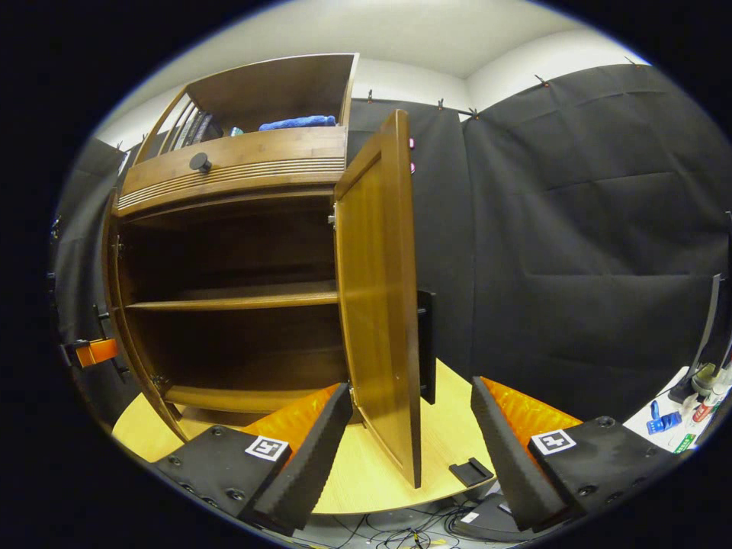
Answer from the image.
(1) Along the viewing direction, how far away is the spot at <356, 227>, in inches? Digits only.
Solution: 12.5
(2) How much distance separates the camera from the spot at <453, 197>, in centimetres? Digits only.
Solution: 110.8
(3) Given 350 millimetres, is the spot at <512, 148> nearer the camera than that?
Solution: nope
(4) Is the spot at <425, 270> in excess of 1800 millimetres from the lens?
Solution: nope
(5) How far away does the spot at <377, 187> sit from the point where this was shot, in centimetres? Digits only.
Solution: 22.0
